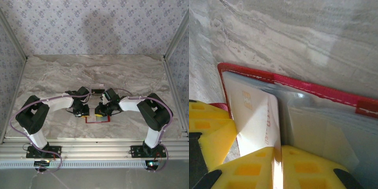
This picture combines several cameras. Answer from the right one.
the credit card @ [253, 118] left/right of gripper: left
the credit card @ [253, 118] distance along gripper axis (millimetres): 14
